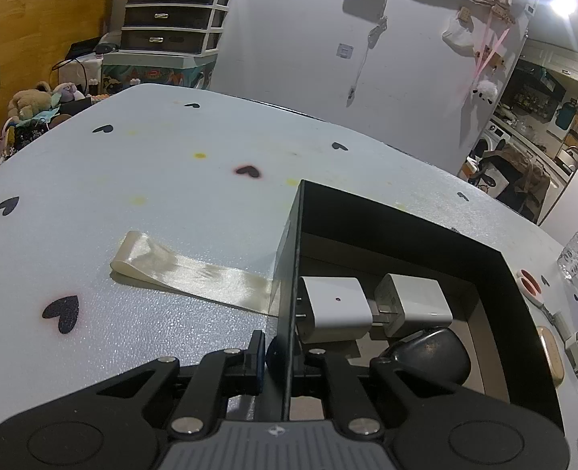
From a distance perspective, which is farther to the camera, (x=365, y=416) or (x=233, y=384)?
(x=233, y=384)

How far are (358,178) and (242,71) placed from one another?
3.048 ft

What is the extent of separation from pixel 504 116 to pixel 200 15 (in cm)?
294.2

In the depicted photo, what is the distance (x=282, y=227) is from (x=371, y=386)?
0.200 m

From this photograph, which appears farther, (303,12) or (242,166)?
(303,12)

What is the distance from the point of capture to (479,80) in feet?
2.990

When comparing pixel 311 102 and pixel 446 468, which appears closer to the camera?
pixel 446 468

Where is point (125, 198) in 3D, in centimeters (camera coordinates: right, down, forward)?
(-15.0, -3.7, 24.6)

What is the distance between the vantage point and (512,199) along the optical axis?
3.740 ft

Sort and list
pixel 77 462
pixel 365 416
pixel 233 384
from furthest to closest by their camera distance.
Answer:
1. pixel 233 384
2. pixel 365 416
3. pixel 77 462

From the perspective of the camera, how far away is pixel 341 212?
0.214 m

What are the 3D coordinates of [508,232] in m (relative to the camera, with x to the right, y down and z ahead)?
(0.425, -0.019, 0.467)

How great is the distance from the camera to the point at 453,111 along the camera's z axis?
103.8 cm

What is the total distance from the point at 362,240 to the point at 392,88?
1.060 m

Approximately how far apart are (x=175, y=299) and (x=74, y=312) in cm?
7.2

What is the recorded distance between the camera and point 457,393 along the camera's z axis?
0.063m

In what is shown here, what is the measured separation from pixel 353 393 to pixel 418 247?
19.0 cm

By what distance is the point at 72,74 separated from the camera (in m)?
0.746

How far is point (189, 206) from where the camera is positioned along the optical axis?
0.854 ft

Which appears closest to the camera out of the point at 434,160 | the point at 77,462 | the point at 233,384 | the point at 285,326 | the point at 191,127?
the point at 77,462

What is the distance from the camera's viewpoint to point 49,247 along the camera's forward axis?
7.13 inches

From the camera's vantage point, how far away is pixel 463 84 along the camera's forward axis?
3.138 feet

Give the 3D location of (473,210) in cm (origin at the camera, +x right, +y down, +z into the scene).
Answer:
(33.1, -5.2, 46.5)
